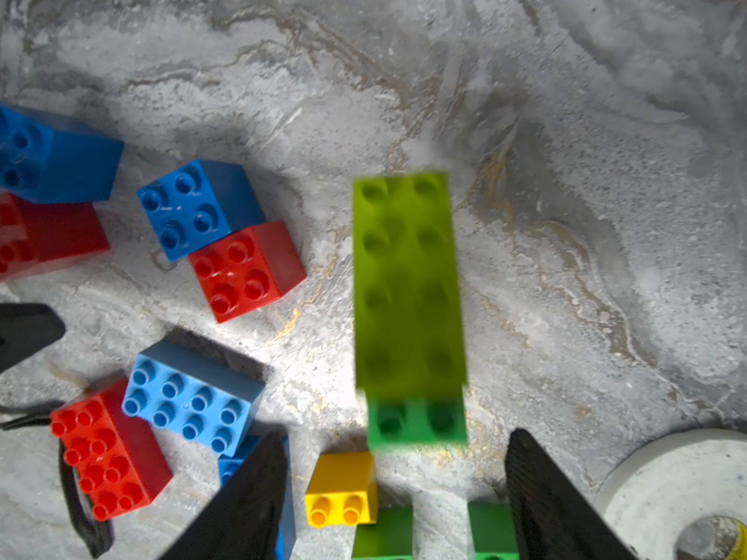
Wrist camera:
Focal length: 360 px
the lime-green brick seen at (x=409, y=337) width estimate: 3 centimetres
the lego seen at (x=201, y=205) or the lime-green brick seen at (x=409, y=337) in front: the lime-green brick
